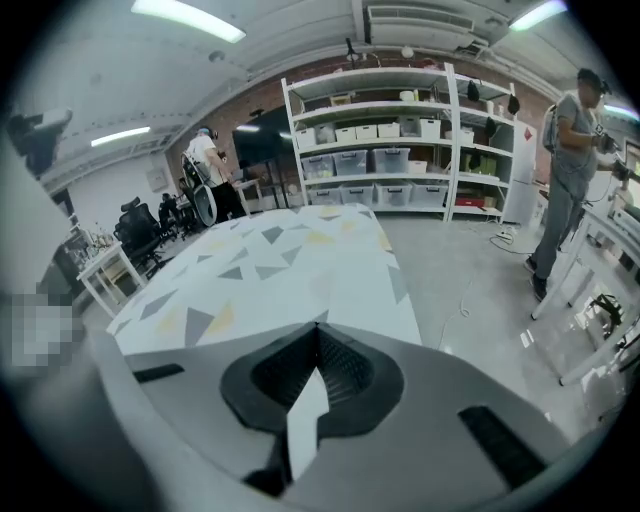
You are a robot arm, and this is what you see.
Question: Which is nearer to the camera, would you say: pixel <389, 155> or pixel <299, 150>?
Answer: pixel <389, 155>

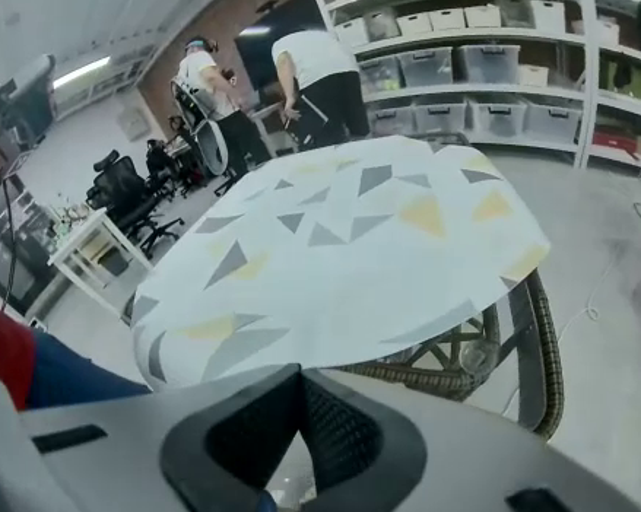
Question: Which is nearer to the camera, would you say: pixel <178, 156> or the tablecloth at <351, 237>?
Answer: the tablecloth at <351, 237>

